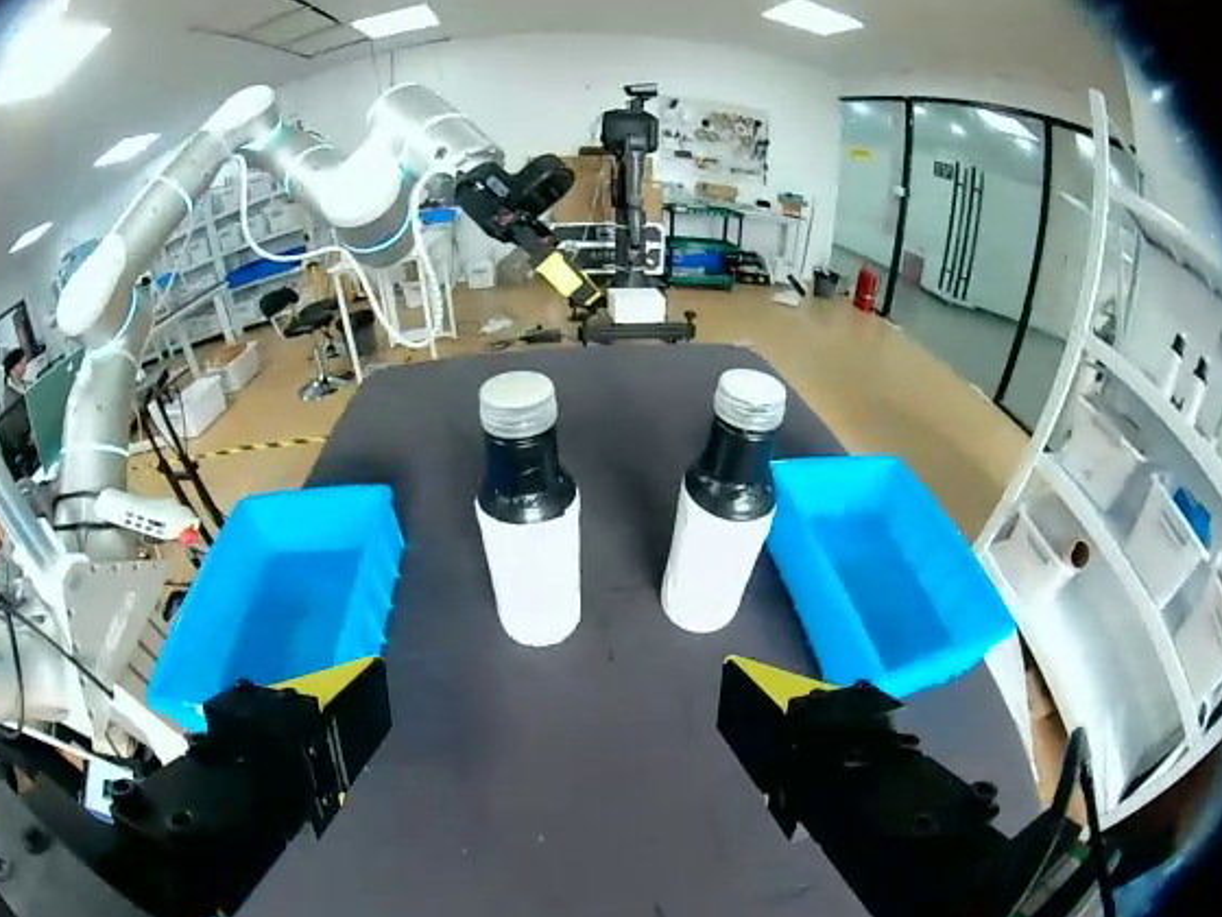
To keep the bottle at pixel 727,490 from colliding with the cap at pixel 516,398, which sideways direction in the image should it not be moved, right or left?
Left.

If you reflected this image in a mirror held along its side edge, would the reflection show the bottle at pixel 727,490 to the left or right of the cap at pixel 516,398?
Left.

